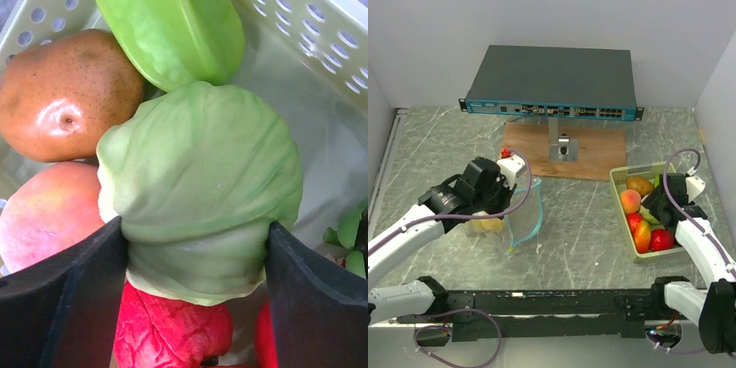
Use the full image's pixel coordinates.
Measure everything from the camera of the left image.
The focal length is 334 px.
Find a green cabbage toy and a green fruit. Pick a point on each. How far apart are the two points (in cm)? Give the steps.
Green cabbage toy: at (201, 168), depth ≈ 11.9 cm
Green fruit: at (178, 35), depth ≈ 15.0 cm
Difference in the image plane ≈ 6.3 cm
Depth difference = 15.0 − 11.9 = 3.1 cm
Distance = √(difference in the image plane² + depth difference²) = √(6.3² + 3.1²) = 7.0 cm
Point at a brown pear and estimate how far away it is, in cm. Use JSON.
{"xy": [62, 96], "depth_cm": 16.6}
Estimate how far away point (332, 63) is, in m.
0.155
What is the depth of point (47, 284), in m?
0.074
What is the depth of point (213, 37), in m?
0.151
